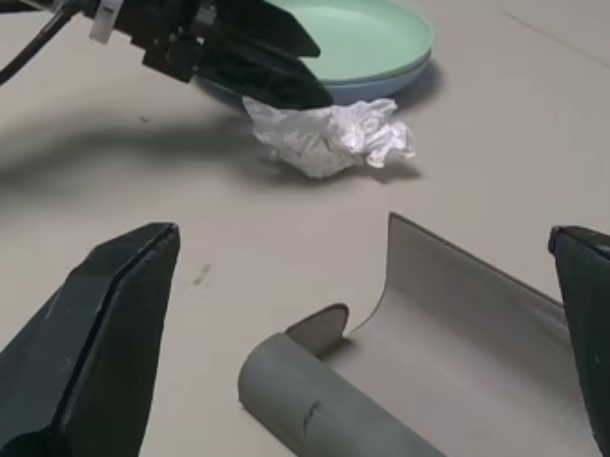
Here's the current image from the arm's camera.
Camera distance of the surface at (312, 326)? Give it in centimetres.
27.2 cm.
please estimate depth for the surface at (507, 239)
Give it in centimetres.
36.8 cm.
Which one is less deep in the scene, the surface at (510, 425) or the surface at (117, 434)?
The surface at (117, 434).
